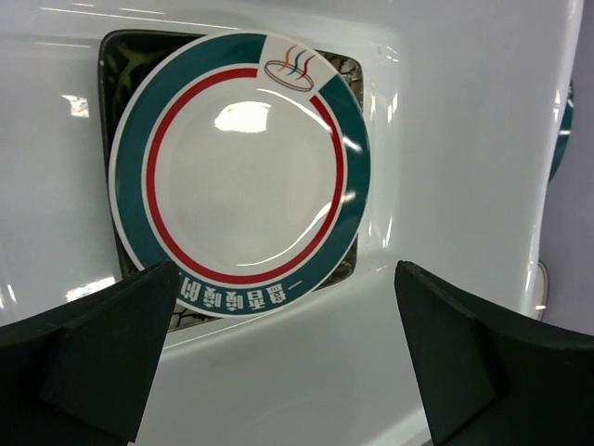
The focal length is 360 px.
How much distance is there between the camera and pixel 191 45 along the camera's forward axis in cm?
20.3

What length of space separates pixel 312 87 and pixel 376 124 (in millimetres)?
113

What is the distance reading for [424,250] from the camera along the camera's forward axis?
0.365 metres

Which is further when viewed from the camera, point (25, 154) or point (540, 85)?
point (540, 85)

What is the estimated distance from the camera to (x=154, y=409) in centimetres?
25.3

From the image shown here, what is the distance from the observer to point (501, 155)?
0.291m

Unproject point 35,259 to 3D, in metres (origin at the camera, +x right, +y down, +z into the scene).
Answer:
(-0.163, 0.020, 0.221)

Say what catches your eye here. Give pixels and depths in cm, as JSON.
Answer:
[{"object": "black square plate", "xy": [119, 54], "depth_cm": 19.3}]

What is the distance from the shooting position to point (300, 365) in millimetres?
294

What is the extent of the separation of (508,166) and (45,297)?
13.73 inches

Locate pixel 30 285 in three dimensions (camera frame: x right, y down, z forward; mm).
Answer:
(-168, 36, 223)

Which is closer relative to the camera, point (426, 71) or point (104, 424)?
point (104, 424)

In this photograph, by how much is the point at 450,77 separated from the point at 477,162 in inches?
2.97

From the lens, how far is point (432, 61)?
0.311 metres

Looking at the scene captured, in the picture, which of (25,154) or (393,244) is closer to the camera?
(25,154)

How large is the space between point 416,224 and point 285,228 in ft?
0.516

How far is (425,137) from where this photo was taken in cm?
33.8

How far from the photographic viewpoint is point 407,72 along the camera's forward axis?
328 millimetres
